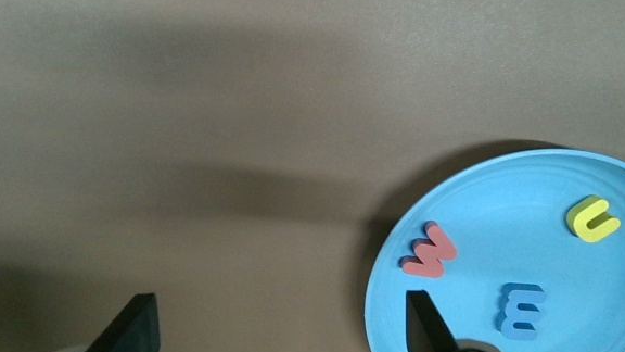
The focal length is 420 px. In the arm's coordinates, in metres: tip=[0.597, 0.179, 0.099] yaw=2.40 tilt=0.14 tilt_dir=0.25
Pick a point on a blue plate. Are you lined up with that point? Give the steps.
Blue plate: pixel (612, 339)
Spot straight below the gripper: (304, 201)
Gap right in the picture ≈ 0.198 m
Gap up in the picture ≈ -0.092 m
Picture right, in the arm's axes = (cos(yaw), sin(yaw)) = (cos(2.40), sin(2.40)) = (-0.737, 0.675)
Picture up, in the arm's axes = (-sin(yaw), cos(yaw)) = (-0.675, -0.737)
Move = gap right × picture right + gap up × picture up = 0.198 × (-0.737, 0.675) + (-0.092) × (-0.675, -0.737) = (-0.084, 0.201) m
New position = tip + move = (0.597, 0.179) + (-0.084, 0.201) = (0.513, 0.380) m
Length of the move = √((-0.084)² + 0.201²) = 0.218 m
Lined up (within 0.02 m)? 0.218 ≥ 0.02, so no
